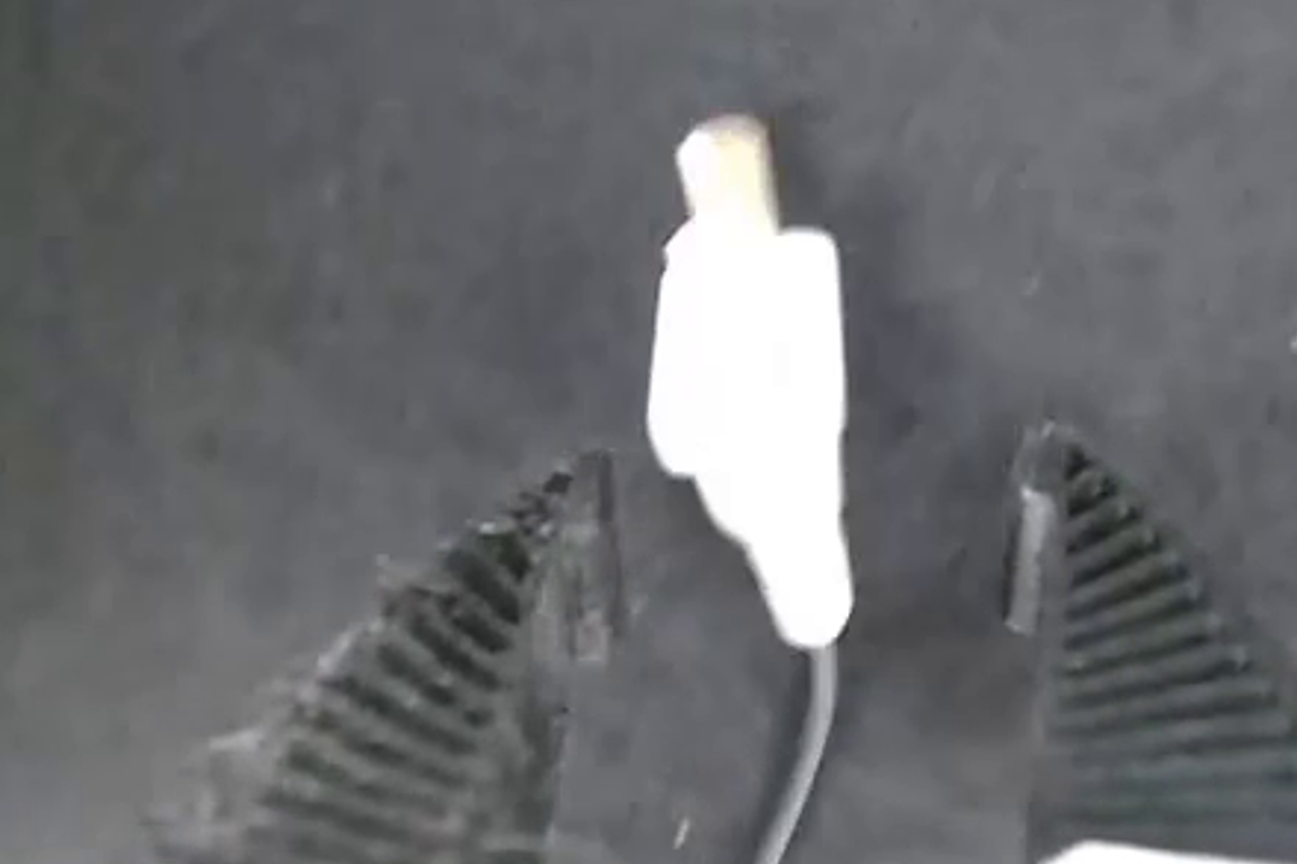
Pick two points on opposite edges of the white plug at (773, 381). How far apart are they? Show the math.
Actual span ≈ 1.7 cm
Edges: (651, 385), (843, 379)
Span in the image = √((843 - 651)² + (385 - 379)²) = 192 px
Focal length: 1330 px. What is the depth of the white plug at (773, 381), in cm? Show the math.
Depth = focal length × actual span / span in the image = 1330 × 1.7 / 192 = 11.8 cm
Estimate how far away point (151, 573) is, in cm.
14.1
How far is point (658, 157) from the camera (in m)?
0.115
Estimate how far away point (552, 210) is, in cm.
11.8
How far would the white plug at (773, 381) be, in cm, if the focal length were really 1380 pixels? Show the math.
Depth = focal length × actual span / span in the image = 1380 × 1.7 / 192 = 12.2 cm
